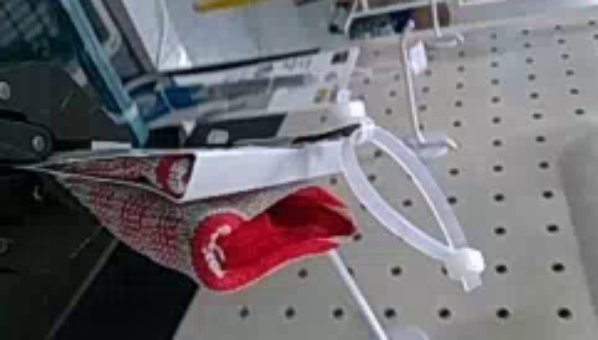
If you measured straight from the hook located at (358, 299) to the surface at (527, 63) with a ruler, what would you get? [m] Tell me briefly. About 0.302 m.
So how far away from us is the surface at (323, 11) in this picture? [m] Tell me briefly. The depth is 3.901 m.
Work out how much farther the surface at (485, 73) lies from the camera than the surface at (90, 50) does. [m] Tell me briefly. 0.160 m farther.
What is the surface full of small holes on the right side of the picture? A pegboard
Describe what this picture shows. A gripper at the left holds a packaged item made of red and grey knitted fabric with a white plastic loop, in front of a pegboard display with hooks.
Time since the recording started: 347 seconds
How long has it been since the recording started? It has been 347 seconds since the recording started.
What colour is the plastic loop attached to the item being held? The plastic loop is white.
